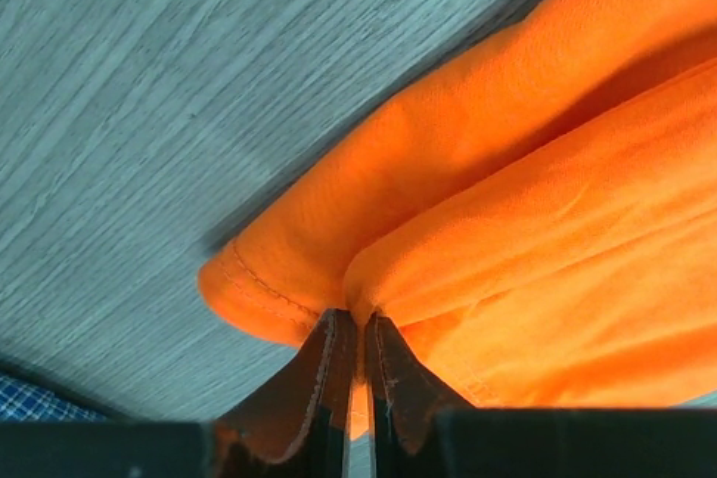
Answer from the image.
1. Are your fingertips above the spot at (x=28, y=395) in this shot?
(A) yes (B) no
(A) yes
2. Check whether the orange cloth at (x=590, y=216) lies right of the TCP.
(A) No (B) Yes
(B) Yes
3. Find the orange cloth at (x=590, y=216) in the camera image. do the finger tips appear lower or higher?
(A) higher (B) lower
(B) lower
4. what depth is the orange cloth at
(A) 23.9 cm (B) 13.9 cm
(B) 13.9 cm
